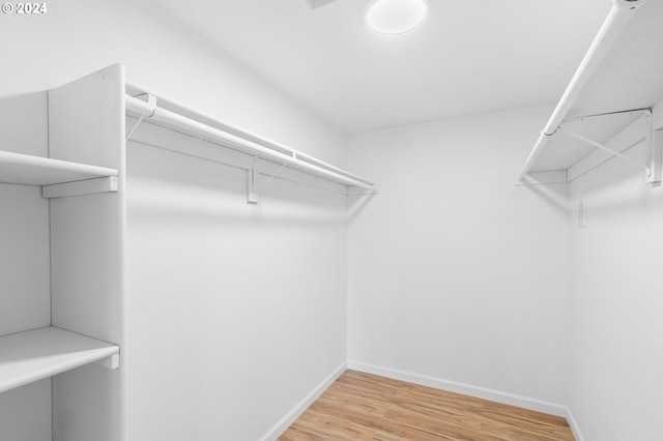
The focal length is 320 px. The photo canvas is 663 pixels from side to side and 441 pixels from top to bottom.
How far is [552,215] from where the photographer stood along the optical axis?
8.12 ft

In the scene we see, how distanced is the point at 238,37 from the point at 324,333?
89.2 inches

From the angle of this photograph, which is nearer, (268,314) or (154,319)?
(154,319)

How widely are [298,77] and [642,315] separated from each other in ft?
6.91

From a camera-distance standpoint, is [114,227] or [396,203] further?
[396,203]

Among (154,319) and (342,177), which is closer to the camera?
(154,319)

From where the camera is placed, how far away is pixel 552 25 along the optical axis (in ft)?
5.05

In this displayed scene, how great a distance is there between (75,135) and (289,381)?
1.99m

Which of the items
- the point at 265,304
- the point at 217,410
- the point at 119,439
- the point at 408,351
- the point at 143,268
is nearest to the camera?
the point at 119,439

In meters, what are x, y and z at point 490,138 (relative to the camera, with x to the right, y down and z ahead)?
(1.30, -0.68, 2.66)

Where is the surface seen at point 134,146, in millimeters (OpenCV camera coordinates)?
(-801, -301, 1318)

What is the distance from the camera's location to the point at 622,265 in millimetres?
1542

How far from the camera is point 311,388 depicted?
2.59 metres

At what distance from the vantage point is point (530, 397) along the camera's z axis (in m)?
2.51

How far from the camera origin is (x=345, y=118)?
9.22ft

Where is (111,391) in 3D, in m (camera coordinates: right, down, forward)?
(-0.61, 0.48, 0.90)

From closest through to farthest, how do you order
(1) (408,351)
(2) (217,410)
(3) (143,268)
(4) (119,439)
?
(4) (119,439), (3) (143,268), (2) (217,410), (1) (408,351)

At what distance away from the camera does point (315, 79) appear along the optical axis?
209cm

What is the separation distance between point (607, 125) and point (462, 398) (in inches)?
88.2

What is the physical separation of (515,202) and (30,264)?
2.88m

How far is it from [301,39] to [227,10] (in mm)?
378

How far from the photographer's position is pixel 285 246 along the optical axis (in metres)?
2.26

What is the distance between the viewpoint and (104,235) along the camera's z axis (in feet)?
3.01
